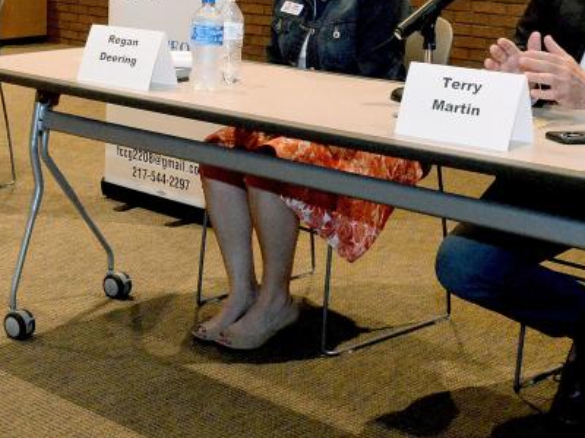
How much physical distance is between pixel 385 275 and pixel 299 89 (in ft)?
4.13

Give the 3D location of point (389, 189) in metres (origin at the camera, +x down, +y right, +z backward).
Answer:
(-0.06, 0.18, -2.38)

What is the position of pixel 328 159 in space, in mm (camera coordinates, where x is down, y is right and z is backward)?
(-143, 82, -2985)

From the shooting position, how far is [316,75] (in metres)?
3.03

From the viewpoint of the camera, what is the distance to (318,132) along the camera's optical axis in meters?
2.28

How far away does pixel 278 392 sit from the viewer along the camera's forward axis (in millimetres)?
2950

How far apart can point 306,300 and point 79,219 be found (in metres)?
1.08

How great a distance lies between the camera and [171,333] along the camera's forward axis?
328 cm

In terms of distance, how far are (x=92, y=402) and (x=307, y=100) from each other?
33.7 inches

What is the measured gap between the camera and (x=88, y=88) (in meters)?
2.74

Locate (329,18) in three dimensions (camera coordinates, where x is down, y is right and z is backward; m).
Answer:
(-0.52, 0.09, -3.17)

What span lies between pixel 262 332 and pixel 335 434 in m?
0.53

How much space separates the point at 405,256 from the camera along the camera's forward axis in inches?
163

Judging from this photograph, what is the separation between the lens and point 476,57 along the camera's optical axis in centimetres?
704

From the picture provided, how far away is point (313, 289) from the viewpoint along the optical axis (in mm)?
3743

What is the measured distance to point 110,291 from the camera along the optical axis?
354 centimetres
